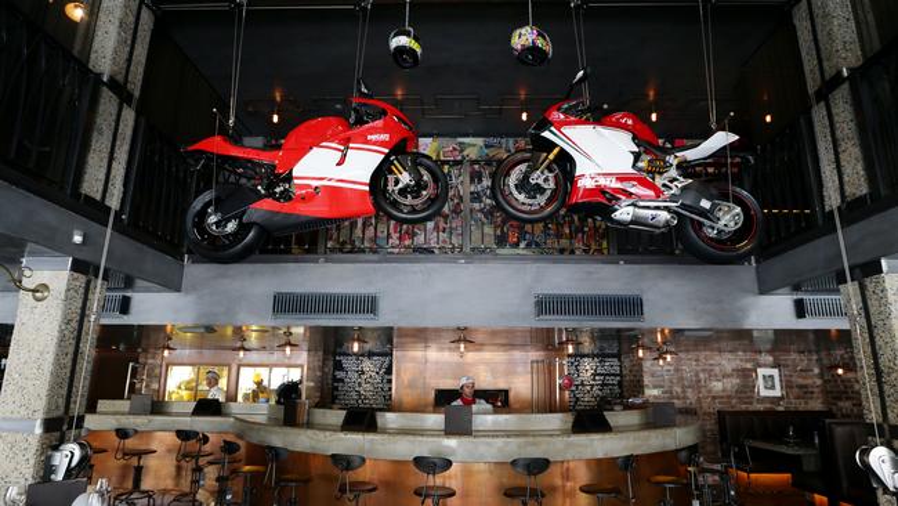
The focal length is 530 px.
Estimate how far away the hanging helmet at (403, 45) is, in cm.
428.5
